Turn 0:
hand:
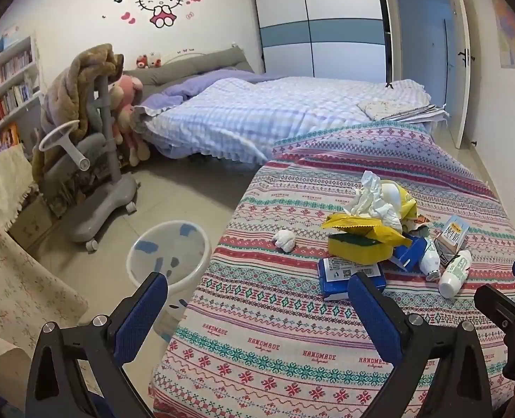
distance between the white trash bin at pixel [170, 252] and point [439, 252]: 57.1 centimetres
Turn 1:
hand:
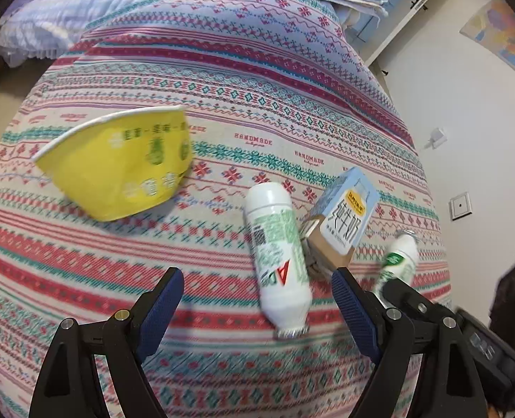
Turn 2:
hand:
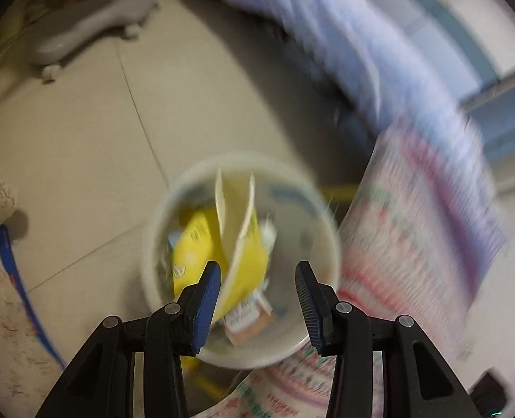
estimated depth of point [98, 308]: 31.4 centimetres
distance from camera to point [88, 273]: 32.3 centimetres
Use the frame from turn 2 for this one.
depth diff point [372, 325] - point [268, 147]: -53.2 centimetres
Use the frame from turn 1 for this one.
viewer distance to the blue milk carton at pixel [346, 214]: 17.9 centimetres
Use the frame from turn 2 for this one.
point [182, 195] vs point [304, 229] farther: point [304, 229]
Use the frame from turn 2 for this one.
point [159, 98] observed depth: 48.4 centimetres
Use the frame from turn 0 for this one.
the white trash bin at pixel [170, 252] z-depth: 49.8 centimetres
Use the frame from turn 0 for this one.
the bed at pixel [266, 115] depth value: 69.6 centimetres
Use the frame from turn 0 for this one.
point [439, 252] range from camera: 25.6 centimetres
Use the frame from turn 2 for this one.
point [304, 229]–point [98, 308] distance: 42.2 centimetres
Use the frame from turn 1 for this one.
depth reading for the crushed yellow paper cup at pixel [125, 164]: 11.9 centimetres
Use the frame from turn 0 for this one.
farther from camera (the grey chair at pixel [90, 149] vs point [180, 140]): point [180, 140]
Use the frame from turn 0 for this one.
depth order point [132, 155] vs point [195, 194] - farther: point [132, 155]
